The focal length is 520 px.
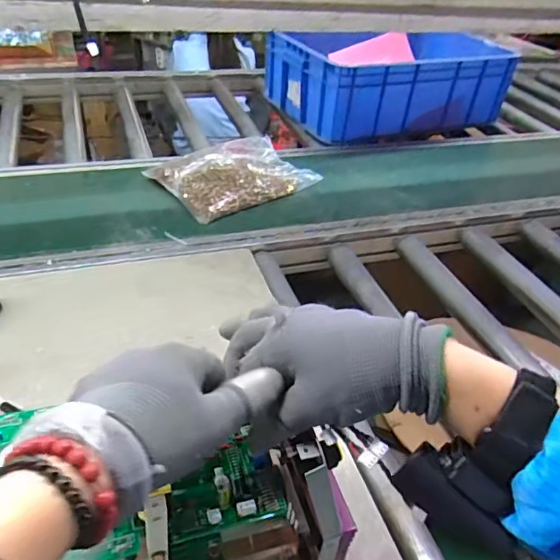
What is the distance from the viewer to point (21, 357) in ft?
2.18

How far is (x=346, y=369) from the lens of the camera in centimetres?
30.0

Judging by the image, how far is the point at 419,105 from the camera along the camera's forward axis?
1.35 meters

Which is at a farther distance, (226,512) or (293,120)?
(293,120)

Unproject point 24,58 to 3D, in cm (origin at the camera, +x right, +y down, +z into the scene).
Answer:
(-77.5, -67.4, 158.0)

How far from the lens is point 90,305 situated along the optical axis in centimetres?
76.2

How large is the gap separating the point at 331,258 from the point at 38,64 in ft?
3.97

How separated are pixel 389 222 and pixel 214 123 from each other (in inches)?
55.02

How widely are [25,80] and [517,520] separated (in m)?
1.73

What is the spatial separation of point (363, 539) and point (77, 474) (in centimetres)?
39.2

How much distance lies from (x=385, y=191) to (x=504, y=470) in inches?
34.16

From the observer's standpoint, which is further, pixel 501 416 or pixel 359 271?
pixel 359 271

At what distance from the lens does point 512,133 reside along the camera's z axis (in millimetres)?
1530

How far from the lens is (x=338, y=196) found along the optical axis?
3.468 ft

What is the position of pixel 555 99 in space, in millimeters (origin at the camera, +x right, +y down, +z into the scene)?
(956, -625, 1807)

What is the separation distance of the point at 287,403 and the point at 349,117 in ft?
3.51

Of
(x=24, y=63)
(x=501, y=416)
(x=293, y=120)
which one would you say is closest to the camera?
(x=501, y=416)

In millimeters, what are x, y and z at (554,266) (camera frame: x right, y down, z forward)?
(551, -27, 1044)

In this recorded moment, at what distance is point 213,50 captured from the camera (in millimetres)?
2108

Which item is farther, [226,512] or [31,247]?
[31,247]

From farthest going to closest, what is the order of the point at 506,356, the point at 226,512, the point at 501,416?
1. the point at 506,356
2. the point at 226,512
3. the point at 501,416

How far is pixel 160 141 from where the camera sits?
258.3 centimetres

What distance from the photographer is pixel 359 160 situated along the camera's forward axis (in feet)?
4.04
